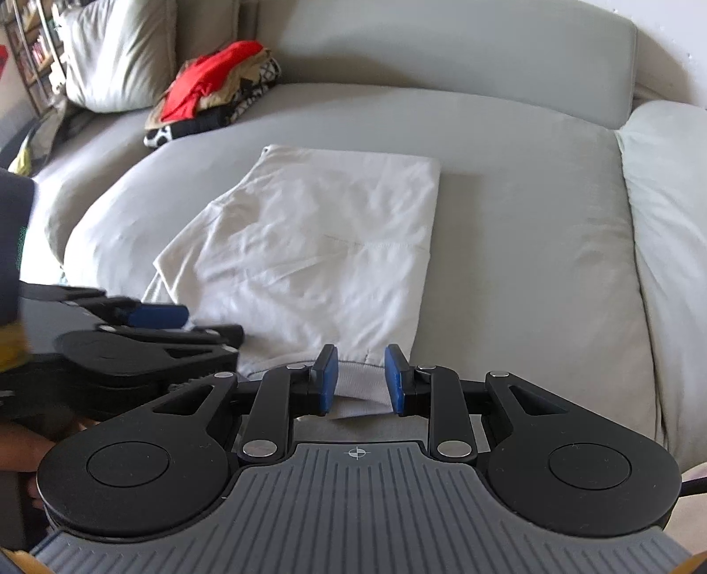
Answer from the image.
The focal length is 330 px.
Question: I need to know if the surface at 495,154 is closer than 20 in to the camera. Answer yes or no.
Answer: yes

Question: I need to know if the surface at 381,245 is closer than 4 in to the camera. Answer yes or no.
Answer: no

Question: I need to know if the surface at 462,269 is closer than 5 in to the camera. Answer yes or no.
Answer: no

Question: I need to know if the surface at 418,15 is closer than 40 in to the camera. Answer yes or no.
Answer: yes

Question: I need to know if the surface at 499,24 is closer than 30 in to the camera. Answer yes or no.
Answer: yes

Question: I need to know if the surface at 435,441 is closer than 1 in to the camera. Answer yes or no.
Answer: no

